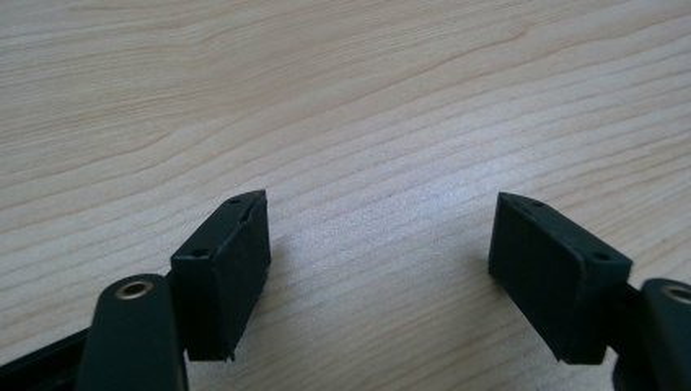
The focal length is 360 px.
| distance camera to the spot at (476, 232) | 11 centimeters |
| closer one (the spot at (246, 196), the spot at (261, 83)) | the spot at (246, 196) |
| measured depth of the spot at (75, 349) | 6 centimeters |
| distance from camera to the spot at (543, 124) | 13 centimeters |
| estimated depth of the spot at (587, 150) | 13 centimeters |
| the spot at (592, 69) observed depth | 15 centimeters |
